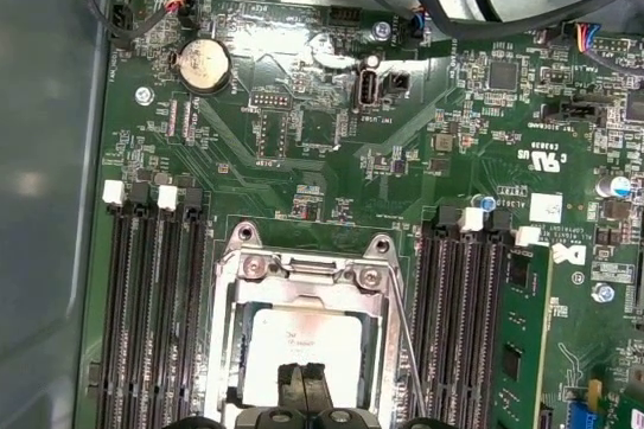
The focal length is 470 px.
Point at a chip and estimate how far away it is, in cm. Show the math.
Position in the image: (639, 103)
Edges: (639, 121), (641, 91)
Size in pixels = √((641 − 639)² + (121 − 91)²) = 30 px
True size ≈ 1.2 cm
Depth = focal length × true size ÷ size in pixels = 470 × 1.2 ÷ 30 = 18.8 cm
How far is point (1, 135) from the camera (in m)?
0.13
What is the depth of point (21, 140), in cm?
14.1
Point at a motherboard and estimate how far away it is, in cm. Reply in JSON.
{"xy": [311, 165], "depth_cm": 19.5}
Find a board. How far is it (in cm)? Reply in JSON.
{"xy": [281, 153], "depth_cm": 19.5}
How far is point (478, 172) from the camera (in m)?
0.20
